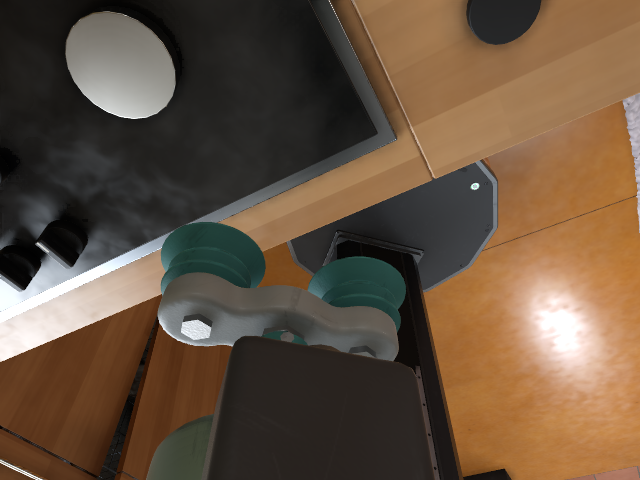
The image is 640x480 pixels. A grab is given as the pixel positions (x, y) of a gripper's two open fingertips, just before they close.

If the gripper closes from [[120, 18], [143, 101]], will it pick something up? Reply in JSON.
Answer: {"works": false, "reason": "too_narrow"}

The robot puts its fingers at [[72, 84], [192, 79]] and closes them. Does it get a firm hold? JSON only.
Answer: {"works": true}

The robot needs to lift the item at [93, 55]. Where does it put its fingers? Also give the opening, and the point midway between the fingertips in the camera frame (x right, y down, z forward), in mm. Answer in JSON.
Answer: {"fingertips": [[62, 4], [182, 113]], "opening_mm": 86, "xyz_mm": [-117, -107, 285]}

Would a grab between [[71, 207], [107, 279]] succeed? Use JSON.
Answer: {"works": false, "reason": "slips"}

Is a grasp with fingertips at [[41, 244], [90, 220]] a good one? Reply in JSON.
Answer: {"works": true}

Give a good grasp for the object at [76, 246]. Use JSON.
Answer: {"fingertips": [[31, 207], [102, 261]]}

